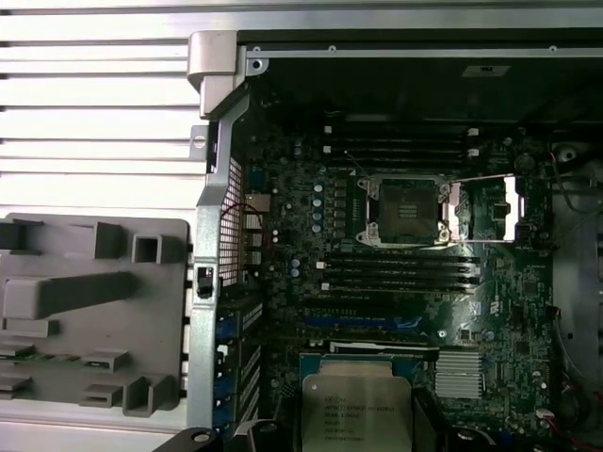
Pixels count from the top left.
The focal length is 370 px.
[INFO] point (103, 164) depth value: 426 mm
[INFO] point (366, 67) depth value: 254 mm
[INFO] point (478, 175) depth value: 373 mm
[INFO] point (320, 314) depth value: 375 mm
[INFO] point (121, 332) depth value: 405 mm
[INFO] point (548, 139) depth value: 371 mm
